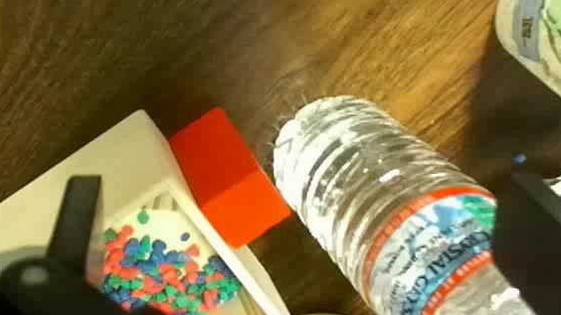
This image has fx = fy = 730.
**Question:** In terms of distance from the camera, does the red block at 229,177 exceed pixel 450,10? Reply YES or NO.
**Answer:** NO

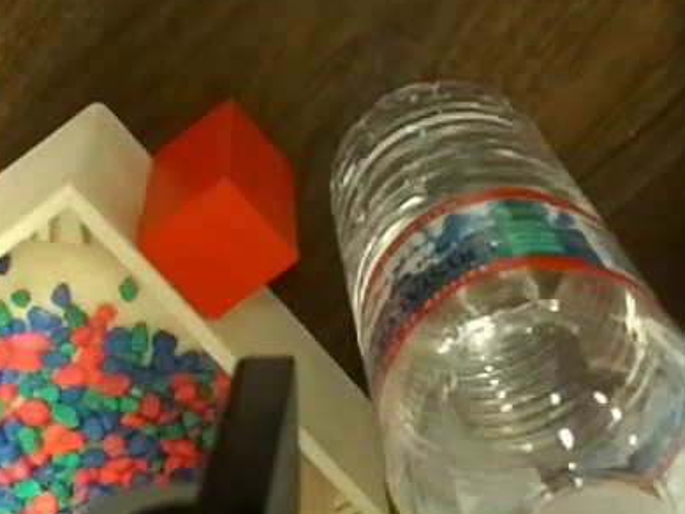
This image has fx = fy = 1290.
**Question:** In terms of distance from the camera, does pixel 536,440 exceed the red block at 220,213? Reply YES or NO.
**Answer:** NO

